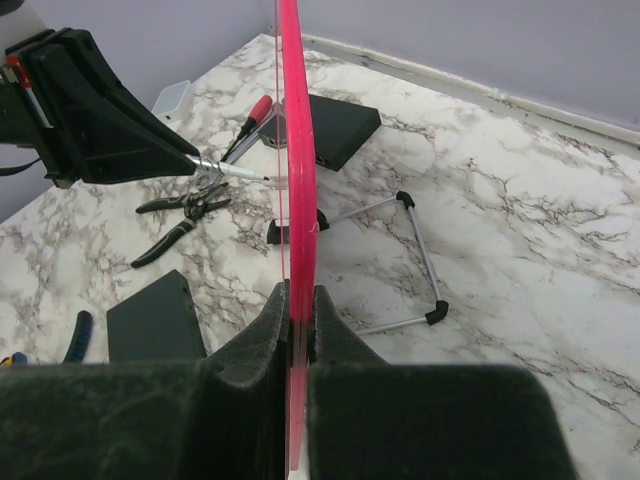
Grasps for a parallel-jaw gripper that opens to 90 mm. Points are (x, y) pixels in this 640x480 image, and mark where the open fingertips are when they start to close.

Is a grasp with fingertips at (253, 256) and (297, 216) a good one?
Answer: Yes

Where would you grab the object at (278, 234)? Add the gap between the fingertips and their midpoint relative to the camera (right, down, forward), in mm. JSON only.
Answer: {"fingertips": [[263, 235], [293, 229]], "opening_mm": 41, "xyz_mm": [-55, -13, 481]}

